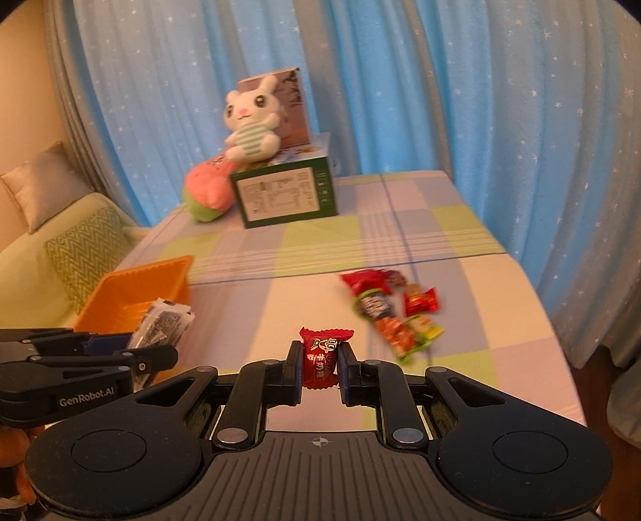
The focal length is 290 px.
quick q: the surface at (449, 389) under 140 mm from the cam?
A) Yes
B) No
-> A
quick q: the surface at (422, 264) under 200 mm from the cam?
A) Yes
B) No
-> B
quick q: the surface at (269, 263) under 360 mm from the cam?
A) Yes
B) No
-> B
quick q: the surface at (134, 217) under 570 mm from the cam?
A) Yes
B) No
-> B
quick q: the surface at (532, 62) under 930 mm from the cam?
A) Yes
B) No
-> A
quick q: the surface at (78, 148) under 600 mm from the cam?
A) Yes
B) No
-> B
